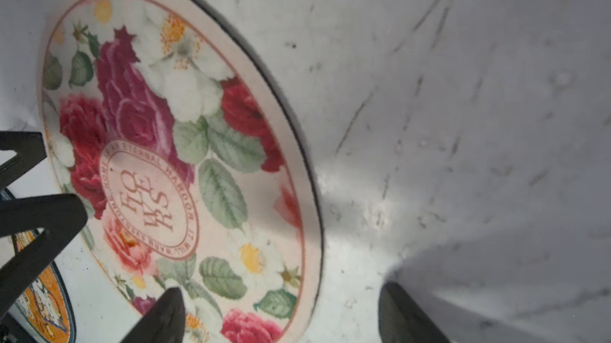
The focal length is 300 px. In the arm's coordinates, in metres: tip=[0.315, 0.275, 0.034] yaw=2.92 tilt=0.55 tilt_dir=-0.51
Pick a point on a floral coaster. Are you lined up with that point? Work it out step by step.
Floral coaster: at (170, 136)
Spot straight below the gripper: (306, 267)
Gap right in the picture ≈ -0.062 m
Gap up in the picture ≈ 0.037 m
Picture right, in the arm's axes = (cos(yaw), sin(yaw)) = (cos(2.92), sin(2.92)) = (-0.976, 0.220)
Picture up, in the arm's axes = (-sin(yaw), cos(yaw)) = (-0.220, -0.976)
Move = gap right * picture right + gap up * picture up = -0.062 * (-0.976, 0.220) + 0.037 * (-0.220, -0.976) = (0.052, -0.050) m
Goal = tip + move = (0.315, 0.275) + (0.052, -0.050) = (0.367, 0.225) m
Length of the move = sqrt(0.052^2 + (-0.050)^2) = 0.072 m
Lined up (within 0.02 m)? 0.072 >= 0.02, so no
